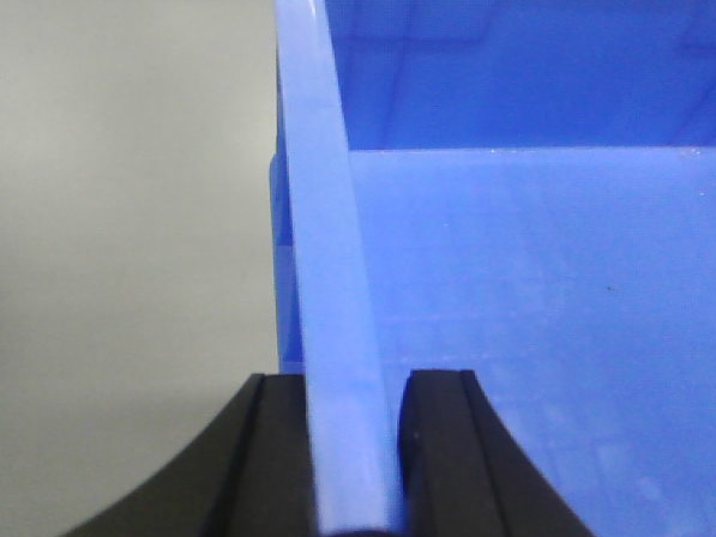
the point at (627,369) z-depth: 30.9 cm
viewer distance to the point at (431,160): 35.6 cm
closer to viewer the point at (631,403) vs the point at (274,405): the point at (274,405)
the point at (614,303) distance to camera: 32.4 cm
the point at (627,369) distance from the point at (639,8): 18.2 cm
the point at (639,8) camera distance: 29.4 cm
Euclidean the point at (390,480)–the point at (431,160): 28.3 cm
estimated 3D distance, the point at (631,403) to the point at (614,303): 5.3 cm
